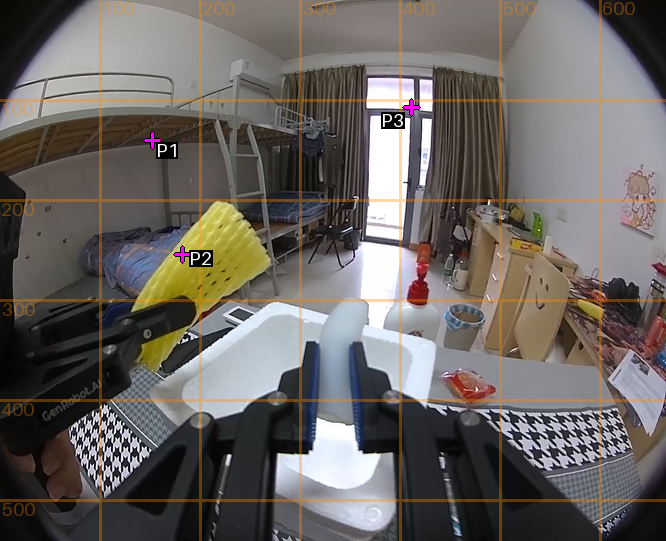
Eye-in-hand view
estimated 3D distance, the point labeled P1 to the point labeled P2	247.7 cm.
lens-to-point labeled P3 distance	287.1 cm.
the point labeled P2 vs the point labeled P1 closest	The point labeled P2.
